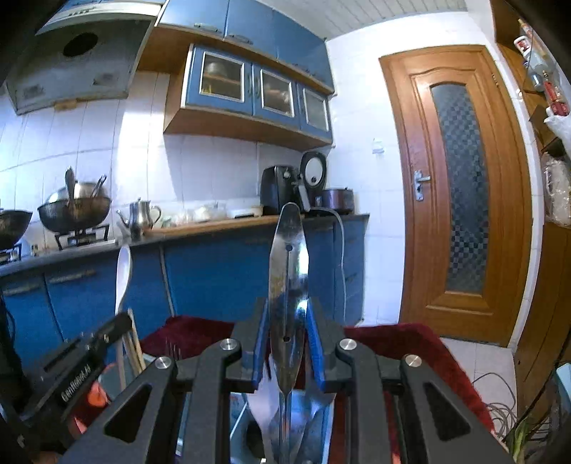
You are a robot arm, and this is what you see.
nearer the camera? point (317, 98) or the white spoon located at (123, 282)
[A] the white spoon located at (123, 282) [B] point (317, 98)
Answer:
[A] the white spoon located at (123, 282)
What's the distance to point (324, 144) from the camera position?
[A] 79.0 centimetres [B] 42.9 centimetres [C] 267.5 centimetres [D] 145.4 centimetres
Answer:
[D] 145.4 centimetres
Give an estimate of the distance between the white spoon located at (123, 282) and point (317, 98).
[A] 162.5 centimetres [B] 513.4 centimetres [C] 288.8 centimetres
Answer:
[A] 162.5 centimetres
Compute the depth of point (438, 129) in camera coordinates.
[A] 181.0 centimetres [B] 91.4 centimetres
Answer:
[B] 91.4 centimetres
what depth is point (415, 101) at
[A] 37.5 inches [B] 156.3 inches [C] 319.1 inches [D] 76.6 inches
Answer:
[A] 37.5 inches
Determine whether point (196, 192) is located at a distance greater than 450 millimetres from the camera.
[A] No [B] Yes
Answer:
[B] Yes
